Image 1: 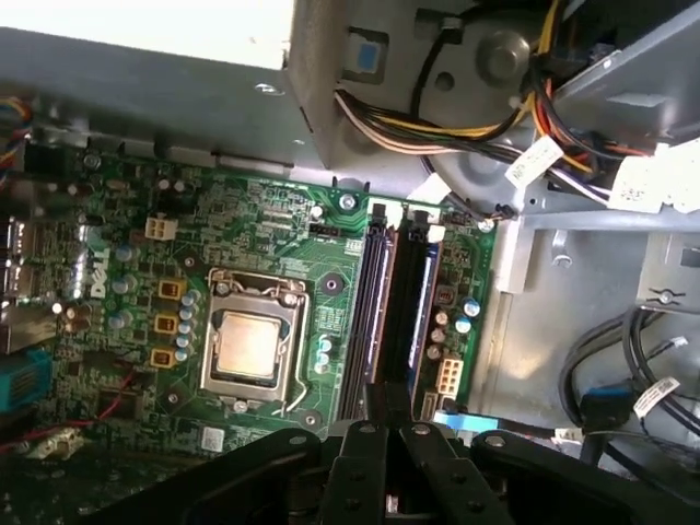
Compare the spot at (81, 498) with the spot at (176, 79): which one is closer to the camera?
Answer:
The spot at (176, 79).
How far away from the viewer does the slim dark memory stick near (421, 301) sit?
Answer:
About 20.4 centimeters.
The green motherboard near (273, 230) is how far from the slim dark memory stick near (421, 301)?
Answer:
About 8.3 centimeters.
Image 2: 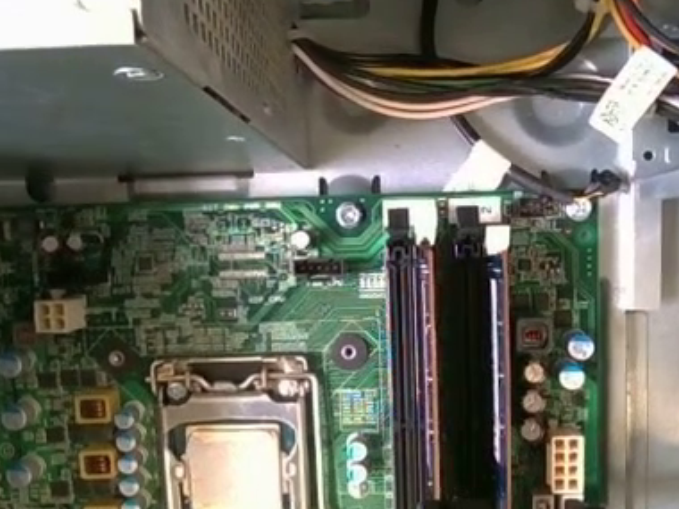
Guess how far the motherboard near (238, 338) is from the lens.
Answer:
About 22.8 centimeters.
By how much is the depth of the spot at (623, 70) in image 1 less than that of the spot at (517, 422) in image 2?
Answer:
7.3 centimeters.
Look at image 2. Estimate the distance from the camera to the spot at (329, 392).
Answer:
About 22.7 centimeters.
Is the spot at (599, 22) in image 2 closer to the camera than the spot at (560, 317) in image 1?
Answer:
Yes.
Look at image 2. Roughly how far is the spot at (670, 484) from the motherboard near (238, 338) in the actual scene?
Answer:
About 15.9 centimeters.
